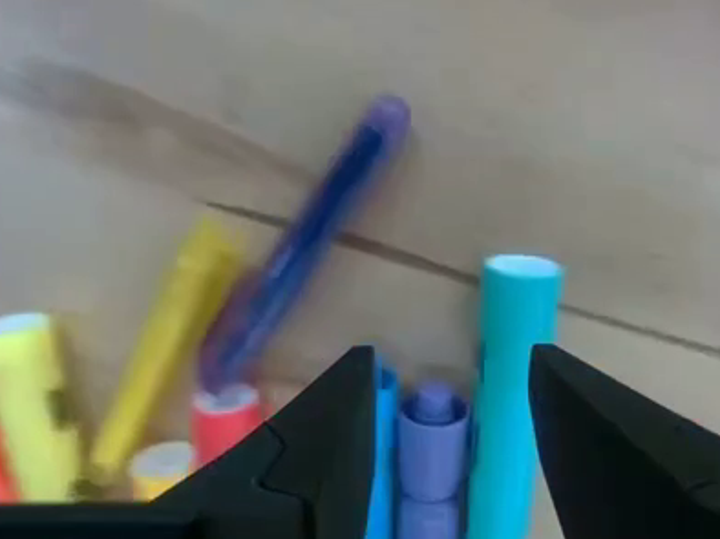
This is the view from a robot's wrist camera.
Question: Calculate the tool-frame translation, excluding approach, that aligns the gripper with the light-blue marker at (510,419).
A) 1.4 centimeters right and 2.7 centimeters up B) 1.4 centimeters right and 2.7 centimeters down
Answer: B

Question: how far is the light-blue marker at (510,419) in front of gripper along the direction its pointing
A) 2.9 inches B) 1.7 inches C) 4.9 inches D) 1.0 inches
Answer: D

